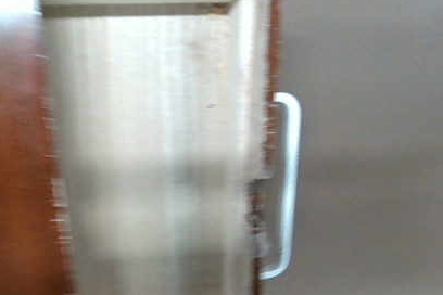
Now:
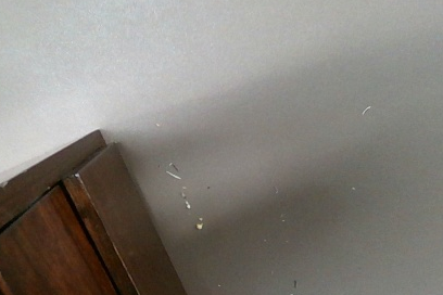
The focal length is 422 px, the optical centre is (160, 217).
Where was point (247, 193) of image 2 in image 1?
hidden
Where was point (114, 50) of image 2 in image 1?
out of view
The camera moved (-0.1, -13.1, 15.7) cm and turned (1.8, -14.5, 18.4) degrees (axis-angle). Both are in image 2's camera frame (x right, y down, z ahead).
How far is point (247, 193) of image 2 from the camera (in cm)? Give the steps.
In image 1: hidden, so can't triangulate
Depth by eye: about 30.7 cm
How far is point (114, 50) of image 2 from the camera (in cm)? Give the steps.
In image 1: out of view, so can't triangulate
Depth by eye: about 28.6 cm
